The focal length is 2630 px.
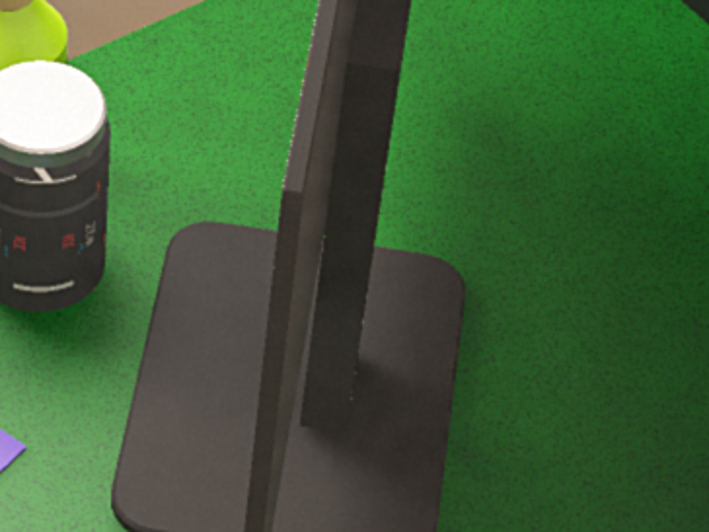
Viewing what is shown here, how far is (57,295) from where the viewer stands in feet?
4.717

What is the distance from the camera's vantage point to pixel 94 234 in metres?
1.423

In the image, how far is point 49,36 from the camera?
143.8cm

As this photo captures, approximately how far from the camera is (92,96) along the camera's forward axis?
138.3 cm

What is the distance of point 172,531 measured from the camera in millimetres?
1352

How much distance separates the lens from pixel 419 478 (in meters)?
1.390

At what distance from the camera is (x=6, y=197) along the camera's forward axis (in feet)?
4.529

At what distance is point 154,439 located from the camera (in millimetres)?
1390
